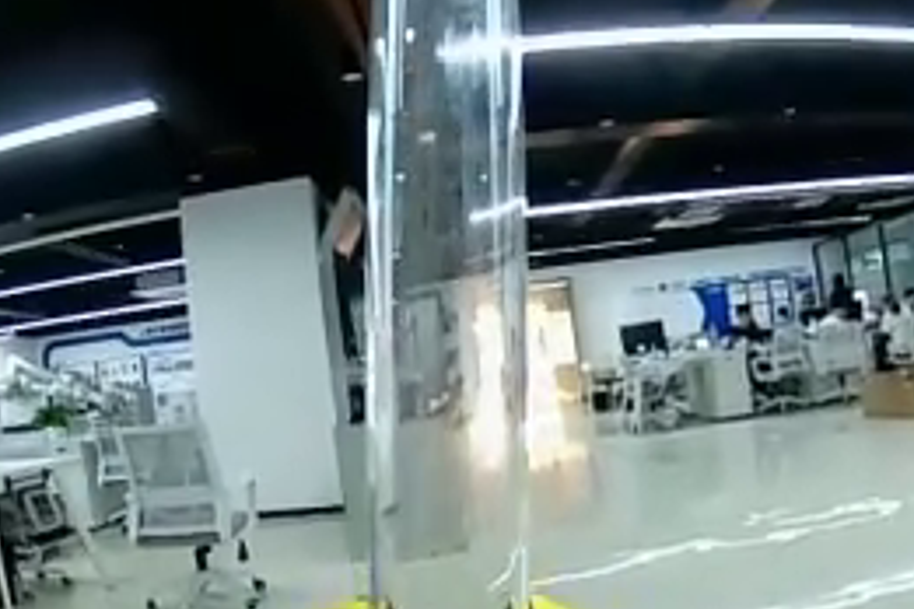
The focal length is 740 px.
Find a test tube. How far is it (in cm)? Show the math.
Pixel: (449, 467)
Edge pixels: (372, 477), (527, 477)
Span in pixels = 527 − 372 = 155 px
Real span ≈ 2.0 cm
Depth = focal length × real span ÷ span in pixels = 740 × 2.0 ÷ 155 = 9.5 cm
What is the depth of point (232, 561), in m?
3.24
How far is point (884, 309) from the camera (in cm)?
549.0
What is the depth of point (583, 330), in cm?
573.7
